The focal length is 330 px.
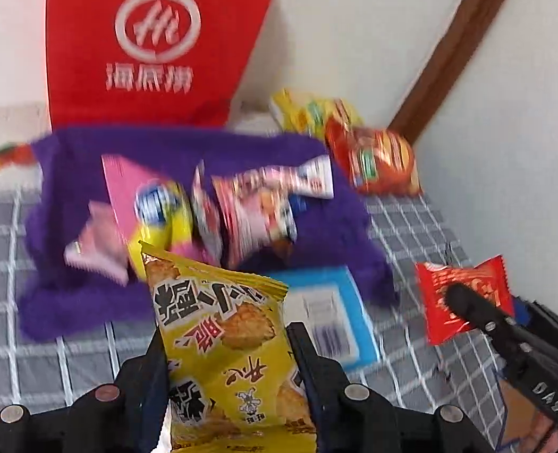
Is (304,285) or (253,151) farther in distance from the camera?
(253,151)

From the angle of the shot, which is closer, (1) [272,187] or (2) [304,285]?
(2) [304,285]

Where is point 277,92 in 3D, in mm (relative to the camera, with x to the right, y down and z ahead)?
(2, -235, 540)

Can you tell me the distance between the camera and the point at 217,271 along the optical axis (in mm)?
110

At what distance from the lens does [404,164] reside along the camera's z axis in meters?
0.497

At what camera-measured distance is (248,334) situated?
0.095 metres

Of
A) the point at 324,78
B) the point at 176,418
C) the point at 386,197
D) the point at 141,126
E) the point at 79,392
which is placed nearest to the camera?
the point at 176,418

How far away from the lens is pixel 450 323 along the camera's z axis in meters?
0.183

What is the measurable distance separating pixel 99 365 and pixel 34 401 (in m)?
0.062

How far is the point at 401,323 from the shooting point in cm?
35.0

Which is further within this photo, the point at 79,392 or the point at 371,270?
the point at 371,270

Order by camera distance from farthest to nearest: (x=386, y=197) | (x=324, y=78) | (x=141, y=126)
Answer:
(x=324, y=78)
(x=386, y=197)
(x=141, y=126)

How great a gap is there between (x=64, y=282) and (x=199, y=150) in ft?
0.732

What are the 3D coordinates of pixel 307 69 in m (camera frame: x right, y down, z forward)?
(0.058, -0.276, 0.529)

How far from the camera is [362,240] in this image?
1.190 feet

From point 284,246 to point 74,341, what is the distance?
0.687 feet

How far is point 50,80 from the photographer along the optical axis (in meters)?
0.256

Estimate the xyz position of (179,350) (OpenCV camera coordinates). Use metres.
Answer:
(-0.029, 0.037, 0.089)

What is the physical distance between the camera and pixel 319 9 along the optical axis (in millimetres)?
435

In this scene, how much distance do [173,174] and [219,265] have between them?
131mm

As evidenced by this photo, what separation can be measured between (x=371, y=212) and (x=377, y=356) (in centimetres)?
24.8

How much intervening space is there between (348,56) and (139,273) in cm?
52.1

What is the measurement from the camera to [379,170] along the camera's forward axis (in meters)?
0.466
